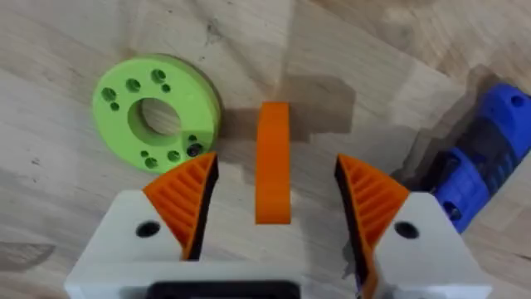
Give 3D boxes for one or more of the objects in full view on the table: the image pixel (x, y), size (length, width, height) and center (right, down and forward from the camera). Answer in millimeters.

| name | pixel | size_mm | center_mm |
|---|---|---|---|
| orange plastic block | [272, 174] | [40, 18, 88] | [5, 1, 194] |
| green plastic ring | [117, 96] | [87, 78, 22] | [-77, -27, 221] |

